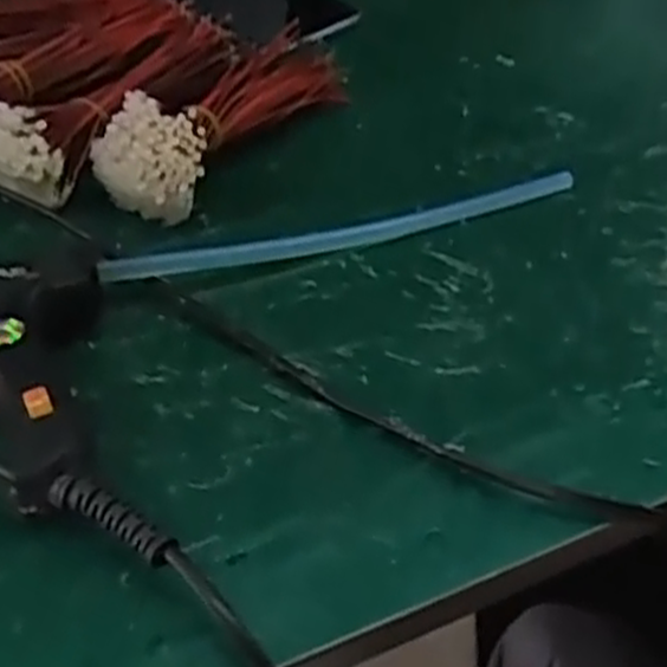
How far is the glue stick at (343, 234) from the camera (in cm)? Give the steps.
Edge pixels: (98, 279), (571, 187)
Actual size ≈ 19.3 cm
Apparent size = √((571 − 98)² + (279 − 187)²) = 482 px
Focal length ≈ 920 px
Depth = focal length × actual size ÷ apparent size = 920 × 19.3 ÷ 482 = 36.8 cm
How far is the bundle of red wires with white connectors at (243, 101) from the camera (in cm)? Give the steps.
Edge pixels: (119, 208), (327, 52)
Actual size ≈ 11.3 cm
Apparent size = √((327 − 119)² + (208 − 52)²) = 260 px
Depth = focal length × actual size ÷ apparent size = 920 × 11.3 ÷ 260 = 40.0 cm
